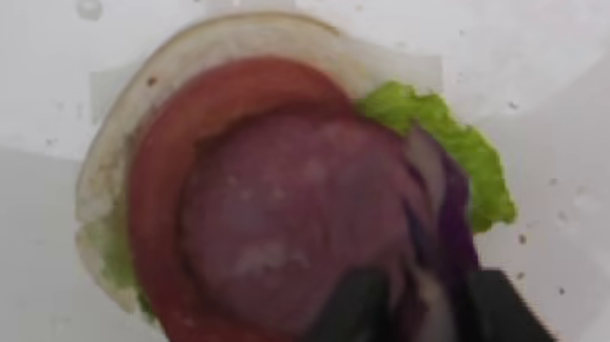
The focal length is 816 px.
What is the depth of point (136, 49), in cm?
19.7
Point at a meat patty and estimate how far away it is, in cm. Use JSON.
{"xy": [285, 219], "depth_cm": 17.3}
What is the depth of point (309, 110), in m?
0.179
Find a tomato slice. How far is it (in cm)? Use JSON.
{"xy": [177, 153], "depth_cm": 17.8}
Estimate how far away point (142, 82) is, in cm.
18.7
